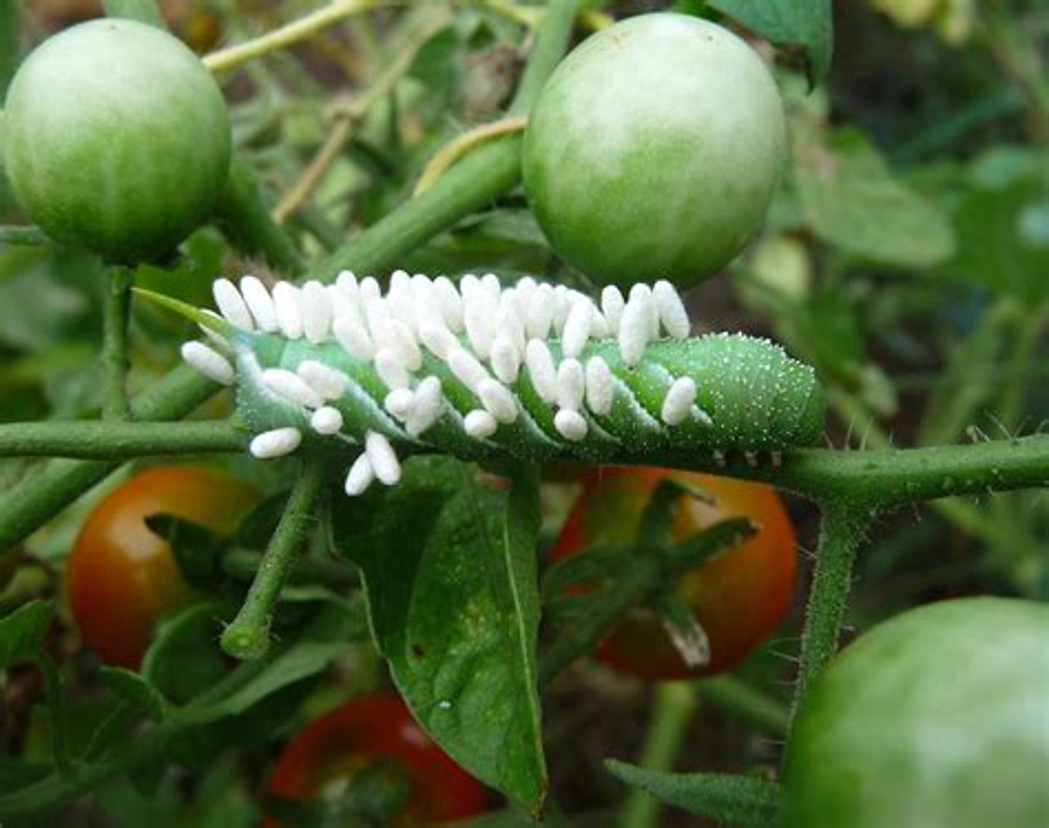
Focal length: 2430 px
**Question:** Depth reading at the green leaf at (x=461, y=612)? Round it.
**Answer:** 19 cm.

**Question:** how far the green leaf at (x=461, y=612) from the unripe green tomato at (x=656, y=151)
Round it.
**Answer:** 4 cm.

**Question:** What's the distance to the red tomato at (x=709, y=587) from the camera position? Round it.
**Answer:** 22 cm.

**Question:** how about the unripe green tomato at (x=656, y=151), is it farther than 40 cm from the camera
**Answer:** No.

